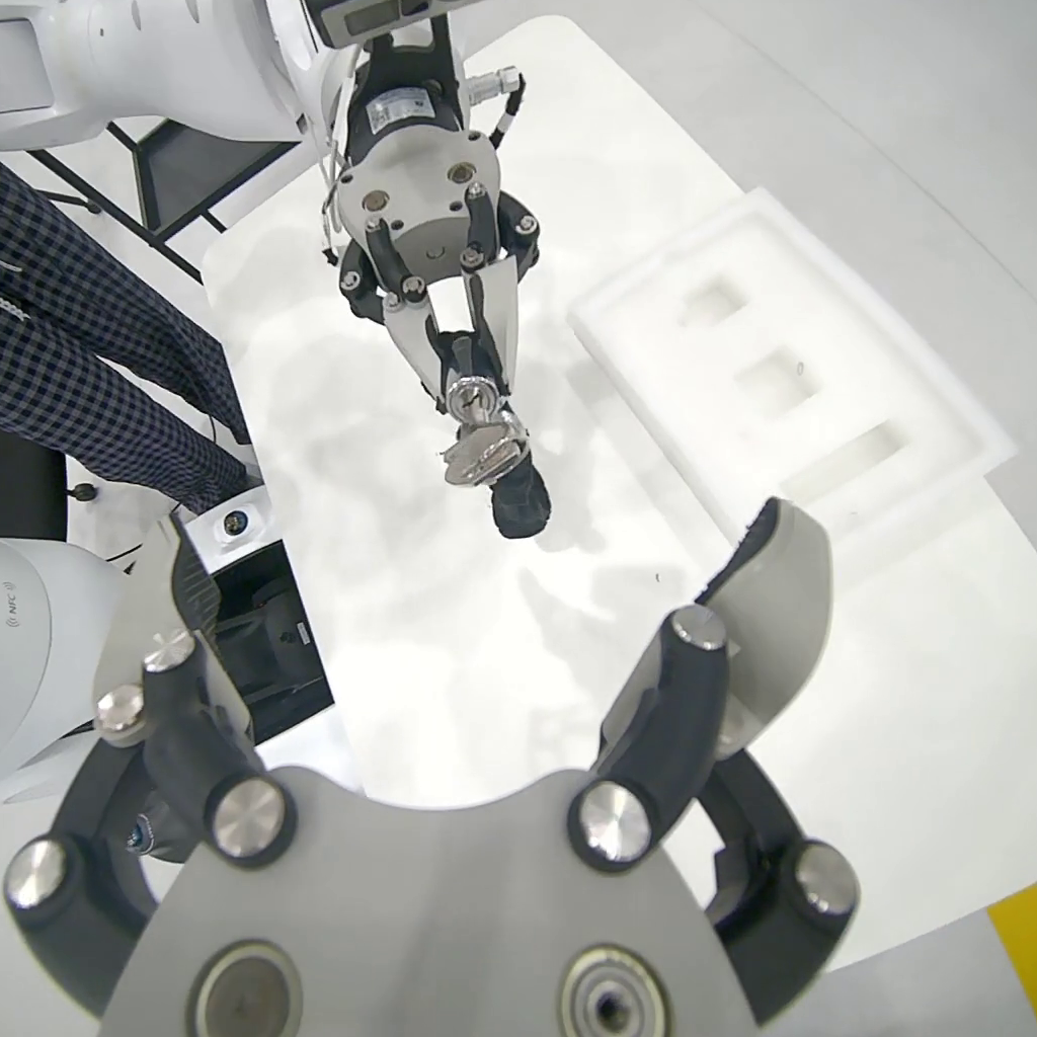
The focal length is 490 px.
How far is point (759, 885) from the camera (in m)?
0.063
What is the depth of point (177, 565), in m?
0.100
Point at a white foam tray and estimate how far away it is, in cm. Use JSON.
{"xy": [749, 350], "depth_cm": 40.8}
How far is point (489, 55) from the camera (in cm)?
60.9
